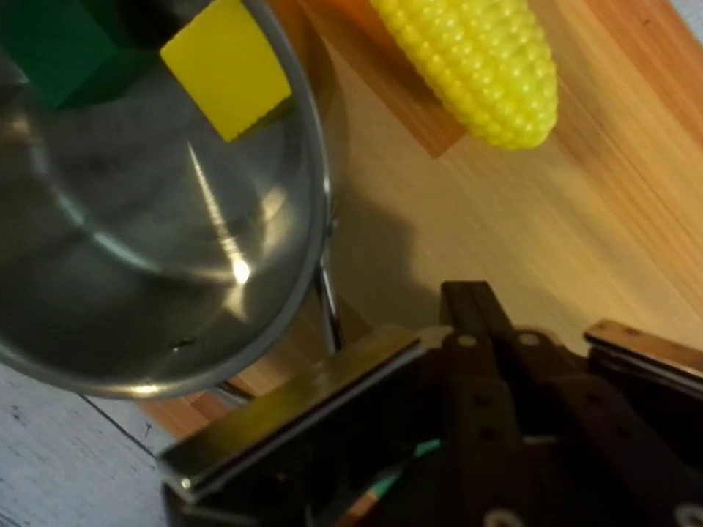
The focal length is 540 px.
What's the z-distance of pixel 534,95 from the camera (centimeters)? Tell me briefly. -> Pixel 534,95 sits about 13.2cm away.
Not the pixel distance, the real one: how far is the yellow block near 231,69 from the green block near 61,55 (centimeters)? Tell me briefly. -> Roughly 4.9cm.
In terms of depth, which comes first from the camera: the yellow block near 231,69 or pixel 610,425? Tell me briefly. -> Pixel 610,425 is closer.
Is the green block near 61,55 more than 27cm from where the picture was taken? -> no
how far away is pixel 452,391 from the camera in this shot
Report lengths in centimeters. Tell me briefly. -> It's about 9.8cm away.
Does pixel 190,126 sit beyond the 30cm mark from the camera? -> no
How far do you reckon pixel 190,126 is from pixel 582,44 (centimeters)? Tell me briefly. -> I get 12.7cm.
